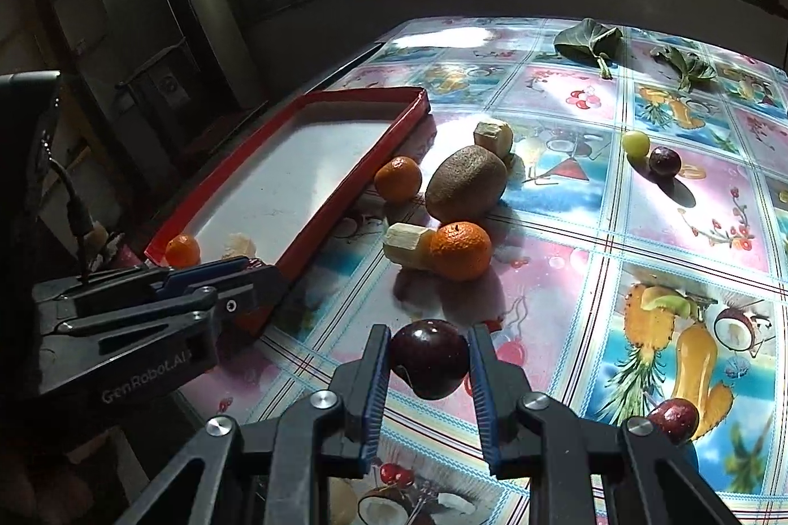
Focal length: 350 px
From this photo, how wide is the dark plum at [429, 365]? (Unit: centimeters) Number only.
2.7

Which is nearer to the camera, would you say: the dark plum at [429, 365] or the table at [685, 227]?
dark plum

